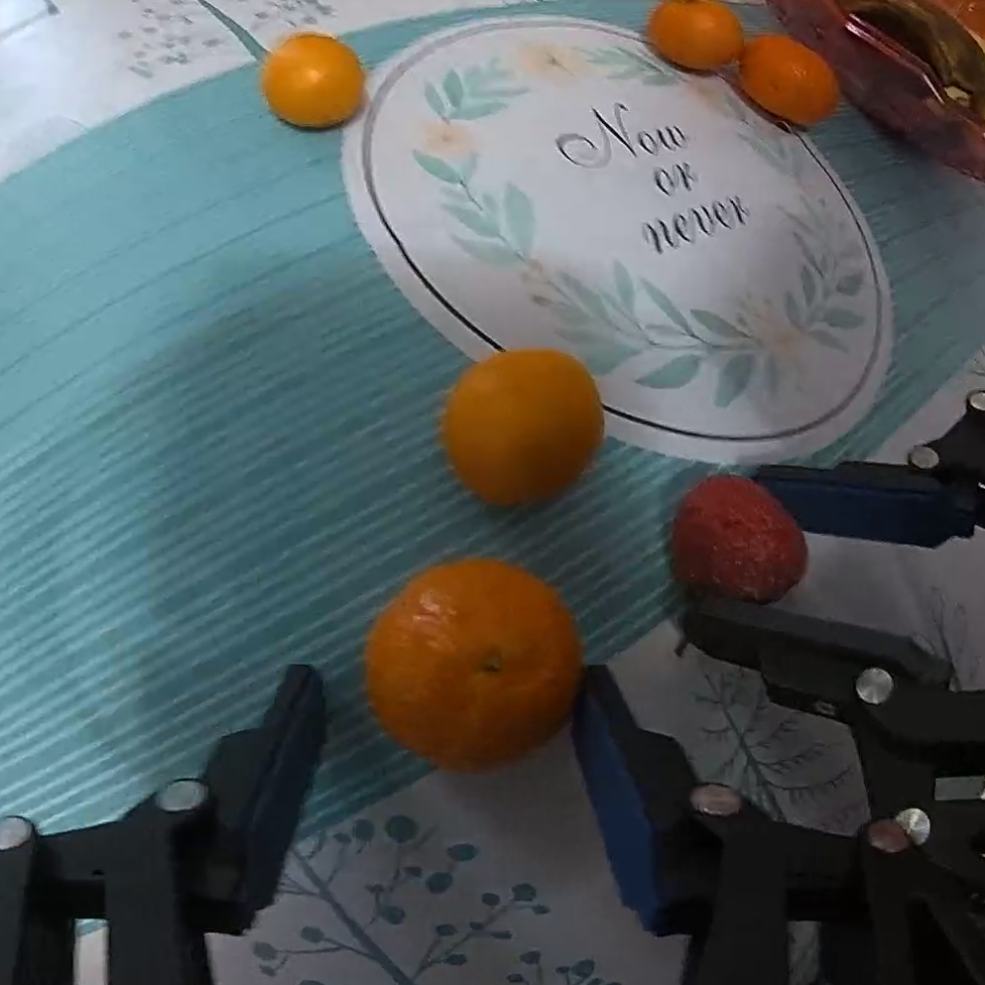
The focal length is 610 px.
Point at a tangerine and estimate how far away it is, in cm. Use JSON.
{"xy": [313, 80], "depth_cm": 14.0}
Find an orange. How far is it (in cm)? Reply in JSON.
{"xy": [473, 659], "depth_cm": 9.9}
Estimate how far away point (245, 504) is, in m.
0.135
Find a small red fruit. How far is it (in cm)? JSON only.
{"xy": [738, 542], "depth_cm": 11.8}
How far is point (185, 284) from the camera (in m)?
0.146
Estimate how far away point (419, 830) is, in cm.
12.4
